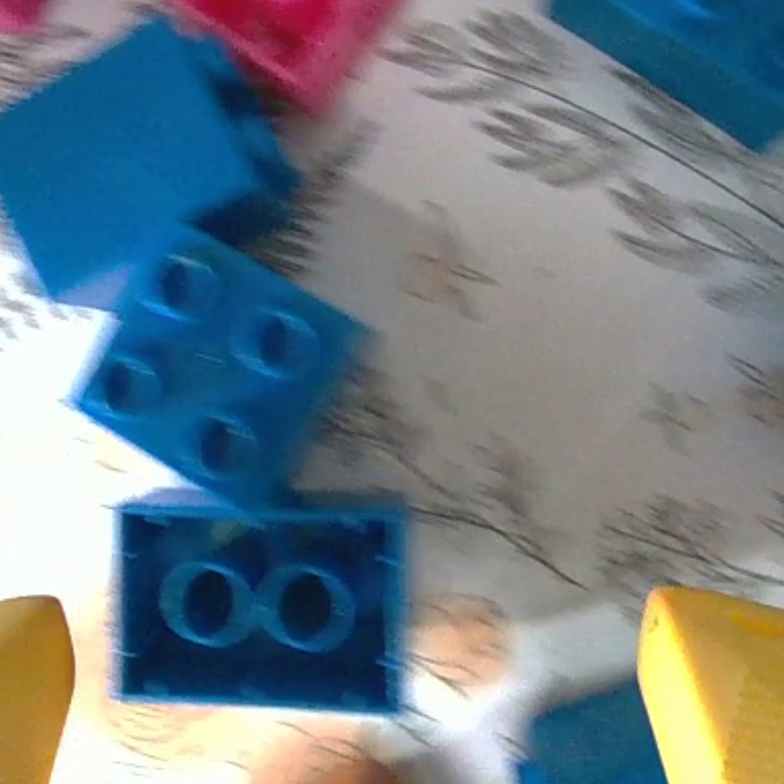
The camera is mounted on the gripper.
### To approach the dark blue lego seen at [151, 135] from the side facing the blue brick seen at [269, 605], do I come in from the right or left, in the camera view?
Right.

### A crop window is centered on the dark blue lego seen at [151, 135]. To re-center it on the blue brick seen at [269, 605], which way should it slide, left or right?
Right.

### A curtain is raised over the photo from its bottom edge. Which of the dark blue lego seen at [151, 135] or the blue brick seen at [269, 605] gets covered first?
The blue brick.

